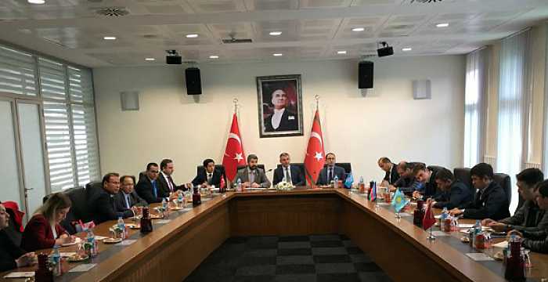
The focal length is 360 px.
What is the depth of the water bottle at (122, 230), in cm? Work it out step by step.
Opposite edges: (120, 217), (122, 239)
True size ≈ 18.3 cm
Size in pixels = √((122 - 120)² + (239 - 217)²) = 22 px
Depth = focal length × true size / size in pixels = 360 × 18.3 / 22 = 299.5 cm
